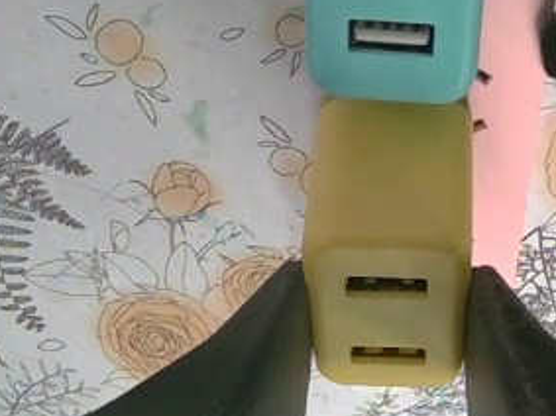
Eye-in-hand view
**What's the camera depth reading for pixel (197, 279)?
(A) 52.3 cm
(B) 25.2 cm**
B

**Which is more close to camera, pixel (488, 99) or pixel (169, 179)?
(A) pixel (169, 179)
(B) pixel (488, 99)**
B

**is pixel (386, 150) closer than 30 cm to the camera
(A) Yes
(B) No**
A

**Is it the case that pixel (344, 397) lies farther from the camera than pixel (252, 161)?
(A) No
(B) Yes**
B

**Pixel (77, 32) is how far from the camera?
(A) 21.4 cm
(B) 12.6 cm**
A

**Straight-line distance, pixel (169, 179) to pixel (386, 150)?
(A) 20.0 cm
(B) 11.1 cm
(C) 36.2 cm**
B

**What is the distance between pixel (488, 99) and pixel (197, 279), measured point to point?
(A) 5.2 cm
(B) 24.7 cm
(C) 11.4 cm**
C

